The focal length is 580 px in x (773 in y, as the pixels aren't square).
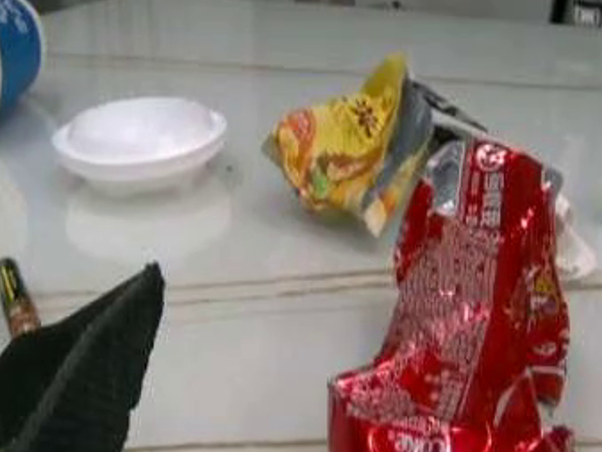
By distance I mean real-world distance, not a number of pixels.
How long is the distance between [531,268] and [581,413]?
5.3 centimetres

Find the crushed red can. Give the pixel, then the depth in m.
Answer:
(472,354), 0.132 m

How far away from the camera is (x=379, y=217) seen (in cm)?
26.5

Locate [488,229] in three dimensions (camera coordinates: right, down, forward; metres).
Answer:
(0.057, 0.001, 0.170)

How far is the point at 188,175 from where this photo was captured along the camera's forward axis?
0.321 meters

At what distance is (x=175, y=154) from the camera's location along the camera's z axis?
0.988 feet

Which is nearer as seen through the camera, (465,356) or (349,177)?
(465,356)

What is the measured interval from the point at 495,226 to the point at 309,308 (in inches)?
3.35

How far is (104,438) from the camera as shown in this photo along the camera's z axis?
0.302 feet

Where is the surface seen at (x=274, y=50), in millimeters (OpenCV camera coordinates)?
(-25, -133, 600)

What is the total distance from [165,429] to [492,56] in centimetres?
51.3

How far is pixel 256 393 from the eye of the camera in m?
0.191

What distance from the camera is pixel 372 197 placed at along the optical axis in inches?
10.50

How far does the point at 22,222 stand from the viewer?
0.293m

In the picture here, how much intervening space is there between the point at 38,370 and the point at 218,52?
1.749 feet

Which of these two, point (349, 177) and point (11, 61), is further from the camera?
point (11, 61)

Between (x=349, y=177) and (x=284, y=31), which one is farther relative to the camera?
(x=284, y=31)

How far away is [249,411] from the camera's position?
185 mm
